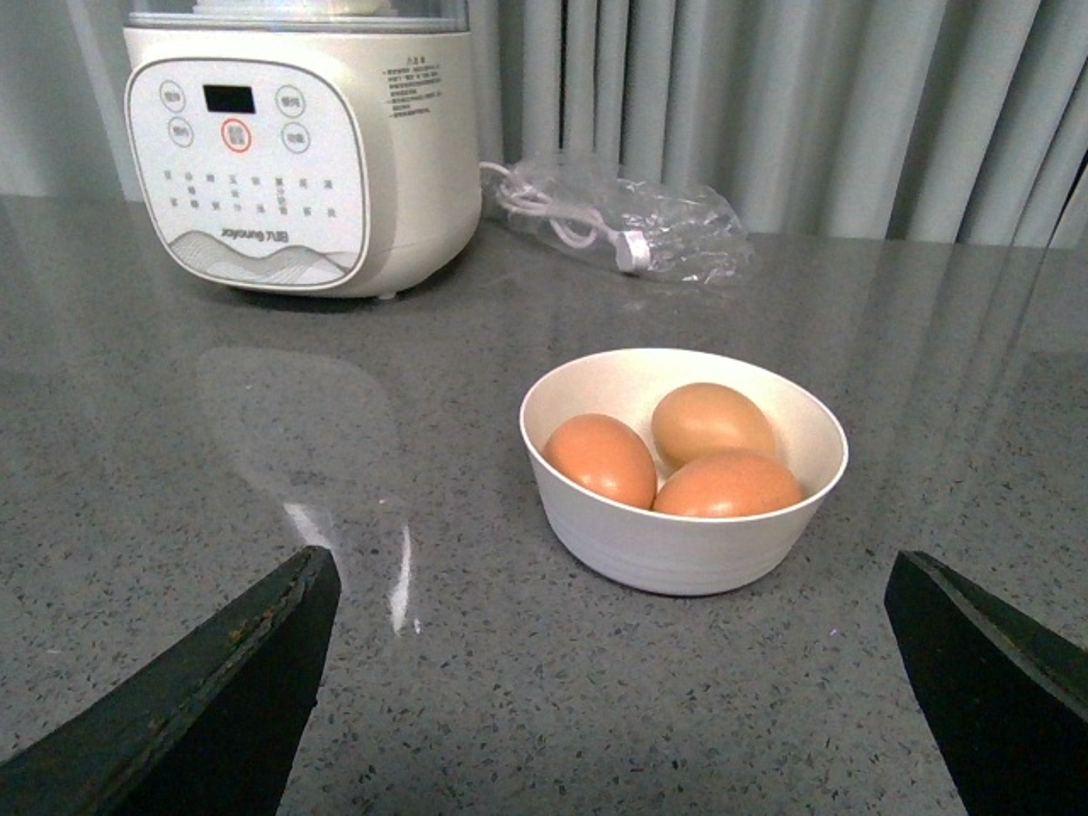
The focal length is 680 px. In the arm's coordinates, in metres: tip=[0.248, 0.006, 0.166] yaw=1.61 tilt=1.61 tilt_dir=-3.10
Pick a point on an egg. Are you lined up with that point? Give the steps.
Egg: pixel (590, 449)
Spot straight below the gripper: below the image
Gap right in the image ≈ 0.006 m
Gap up in the image ≈ 0.134 m
Image right, in the arm's axes = (cos(yaw), sin(yaw)) = (cos(1.61), sin(1.61)) = (-0.039, 0.999)
Image up, in the arm's axes = (-sin(yaw), cos(yaw)) = (-0.999, -0.039)
Move = gap right · image right + gap up · image up = 0.006 · (-0.039, 0.999) + 0.134 · (-0.999, -0.039) = (-0.134, 0.001) m
Goal = tip + move = (0.248, 0.006) + (-0.134, 0.001) = (0.114, 0.007) m
Length of the move = √((-0.134)² + 0.001²) = 0.134 m
Lined up (within 0.02 m)? 0.134 ≥ 0.02, so no
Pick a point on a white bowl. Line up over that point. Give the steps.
White bowl: pixel (648, 551)
Spot straight below the gripper: below the image
Gap right in the image ≈ 0.023 m
Gap up in the image ≈ 0.093 m
Image right, in the arm's axes = (cos(yaw), sin(yaw)) = (cos(1.61), sin(1.61)) = (-0.039, 0.999)
Image up, in the arm's axes = (-sin(yaw), cos(yaw)) = (-0.999, -0.039)
Move = gap right · image right + gap up · image up = 0.023 · (-0.039, 0.999) + 0.093 · (-0.999, -0.039) = (-0.094, 0.019) m
Goal = tip + move = (0.248, 0.006) + (-0.094, 0.019) = (0.154, 0.025) m
Length of the move = √((-0.094)² + 0.019²) = 0.096 m
Lined up to begin with (within 0.02 m)? 0.096 ≥ 0.02, so no
